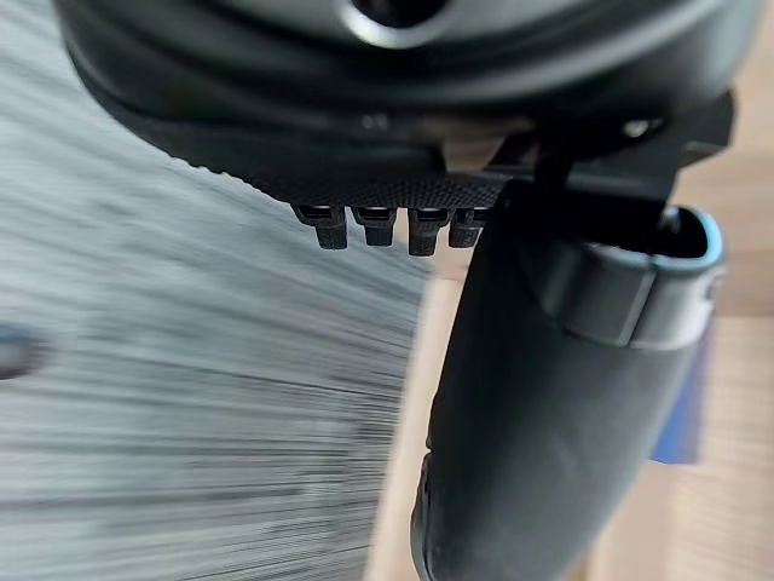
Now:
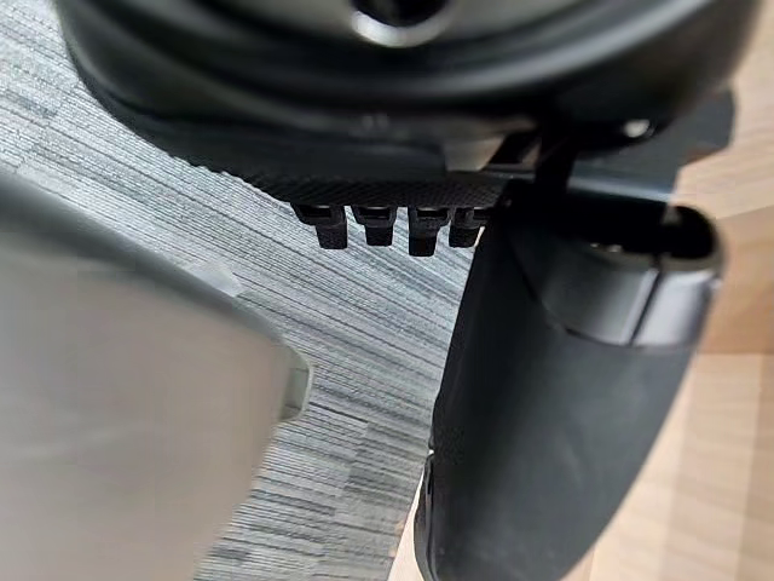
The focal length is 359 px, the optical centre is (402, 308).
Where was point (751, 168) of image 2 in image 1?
hidden
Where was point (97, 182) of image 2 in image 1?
[145, 255]
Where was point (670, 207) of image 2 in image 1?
on the gripper
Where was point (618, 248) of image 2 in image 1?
on the gripper
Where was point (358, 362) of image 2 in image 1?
[342, 350]
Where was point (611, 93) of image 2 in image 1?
on the gripper
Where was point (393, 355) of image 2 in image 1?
[364, 340]
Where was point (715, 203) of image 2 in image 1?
hidden
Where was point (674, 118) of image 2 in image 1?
on the gripper
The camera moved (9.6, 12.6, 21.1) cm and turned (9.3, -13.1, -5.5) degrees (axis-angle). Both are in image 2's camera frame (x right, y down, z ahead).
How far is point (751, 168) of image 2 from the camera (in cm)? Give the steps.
In image 1: hidden, so can't triangulate
Estimated depth ≈ 30.0 cm
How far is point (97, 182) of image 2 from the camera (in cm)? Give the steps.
In image 1: (145, 255)
Lens distortion: small
Corrected for the turn = (145, 255) rotated by (-9.3, 13.1, 5.5) degrees = (258, 299)
Disparity in x = 258 - 97 = 161 px
Pixels from centre = 258 - 402 = -144 px
Depth = (focal length × move right - pixels from centre × move ahead) / disparity = (359 × 9.6 - (-144) × 21.1) / 161 = (3446.4 - (-3038.4)) / 161 = 6484.8 / 161 = 40.3 cm
